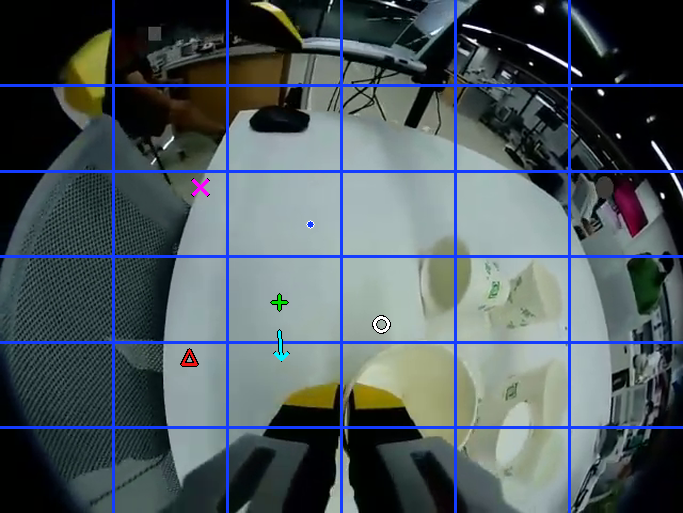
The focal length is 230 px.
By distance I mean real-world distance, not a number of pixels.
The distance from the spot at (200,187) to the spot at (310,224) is 6 inches.
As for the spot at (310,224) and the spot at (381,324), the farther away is the spot at (310,224).
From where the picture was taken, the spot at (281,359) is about 6 inches away.
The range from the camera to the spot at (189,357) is 6 inches.
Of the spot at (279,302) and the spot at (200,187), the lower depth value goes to the spot at (279,302).
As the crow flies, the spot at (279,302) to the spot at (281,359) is 2 inches.
